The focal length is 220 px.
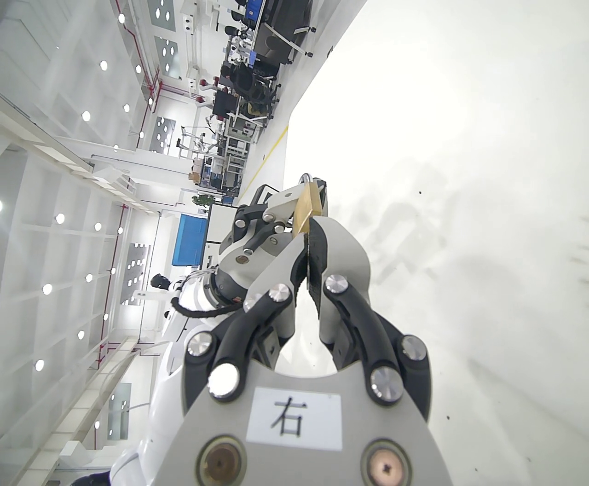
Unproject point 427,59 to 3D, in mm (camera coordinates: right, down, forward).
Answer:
(128, -165, 206)

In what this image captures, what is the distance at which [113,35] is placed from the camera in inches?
149.39

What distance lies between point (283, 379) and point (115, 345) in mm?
6942

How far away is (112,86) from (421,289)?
20.586 feet

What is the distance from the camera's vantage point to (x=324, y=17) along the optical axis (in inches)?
95.99

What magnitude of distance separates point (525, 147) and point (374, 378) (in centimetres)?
16.7

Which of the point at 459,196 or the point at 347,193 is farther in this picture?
the point at 347,193

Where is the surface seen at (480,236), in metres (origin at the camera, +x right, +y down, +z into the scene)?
(0.128, 0.005, 0.148)

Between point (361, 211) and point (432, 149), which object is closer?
point (432, 149)

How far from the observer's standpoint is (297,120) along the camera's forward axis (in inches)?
20.83

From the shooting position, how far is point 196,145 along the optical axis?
5458 mm

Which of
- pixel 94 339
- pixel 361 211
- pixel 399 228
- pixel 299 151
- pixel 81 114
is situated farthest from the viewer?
pixel 94 339

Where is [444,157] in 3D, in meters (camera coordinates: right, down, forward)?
(0.124, -0.060, 0.181)

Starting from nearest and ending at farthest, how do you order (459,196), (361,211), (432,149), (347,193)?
(459,196) → (432,149) → (361,211) → (347,193)

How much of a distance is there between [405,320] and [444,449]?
9.6 cm

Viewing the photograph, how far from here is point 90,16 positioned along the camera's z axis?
3094 millimetres

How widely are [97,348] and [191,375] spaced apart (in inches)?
273.63

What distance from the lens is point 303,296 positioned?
0.405m

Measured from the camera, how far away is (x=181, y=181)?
462.3 cm

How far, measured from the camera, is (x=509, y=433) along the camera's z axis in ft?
0.375

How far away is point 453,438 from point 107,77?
6205 mm

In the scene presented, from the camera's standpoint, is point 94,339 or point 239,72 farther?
point 94,339

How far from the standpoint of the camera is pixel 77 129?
350.4 cm
